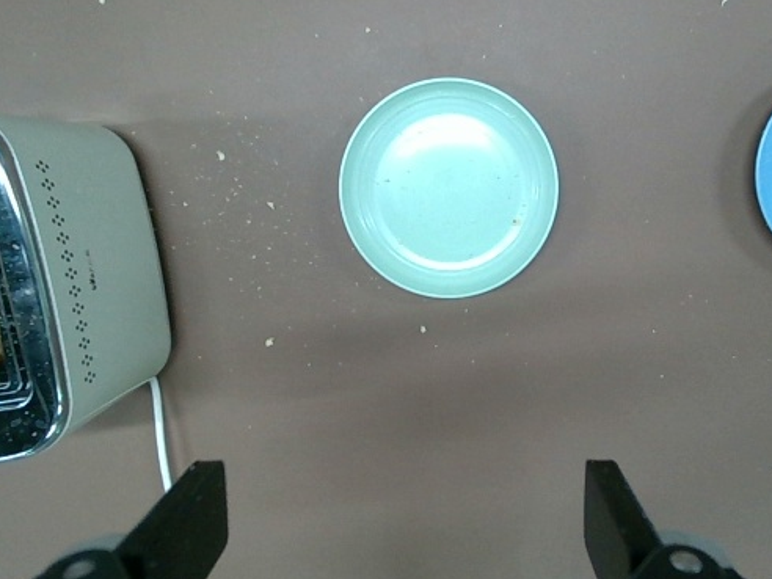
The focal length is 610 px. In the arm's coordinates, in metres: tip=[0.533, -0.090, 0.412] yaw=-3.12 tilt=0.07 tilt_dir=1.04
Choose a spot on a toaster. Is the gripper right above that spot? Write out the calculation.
Toaster: pixel (49, 193)
Spot straight below the gripper: (452, 244)
Error right in the picture ≈ -0.282 m
Error up in the picture ≈ 0.062 m
Picture right, in the arm's axes = (cos(yaw), sin(yaw)) = (cos(-3.12), sin(-3.12)) = (-1.000, -0.022)
Picture up, in the arm's axes = (-sin(yaw), cos(yaw)) = (0.022, -1.000)
Move = error right × picture right + error up × picture up = -0.282 × (-1.000, -0.022) + 0.062 × (0.022, -1.000) = (0.283, -0.056) m
Target = tip + move = (0.533, -0.090) + (0.283, -0.056) = (0.816, -0.146) m
Distance to move = √(0.283² + (-0.056)²) = 0.288 m
Lined up (within 0.02 m)? 0.288 ≥ 0.02, so no
